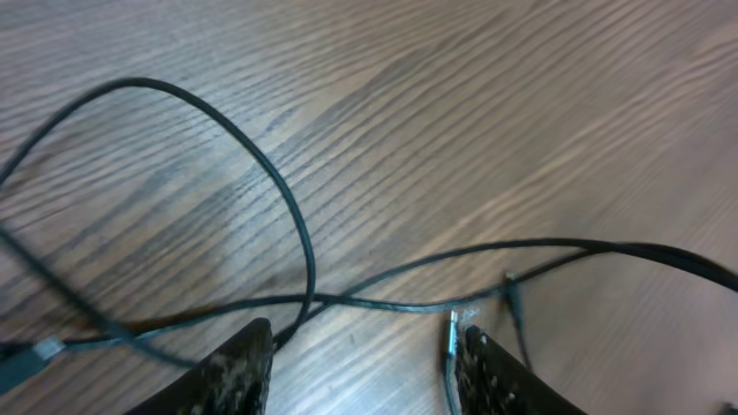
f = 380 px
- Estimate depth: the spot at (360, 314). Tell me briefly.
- The spot at (360, 314) appears at a camera distance of 23.7cm.
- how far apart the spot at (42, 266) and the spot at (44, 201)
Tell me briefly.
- The Euclidean distance from the spot at (42, 266) to the spot at (44, 201) measures 3.1cm.
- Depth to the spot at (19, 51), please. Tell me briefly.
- Along the camera's viewing axis, the spot at (19, 51) is 17.1cm out.
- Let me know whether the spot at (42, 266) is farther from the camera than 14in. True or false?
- false
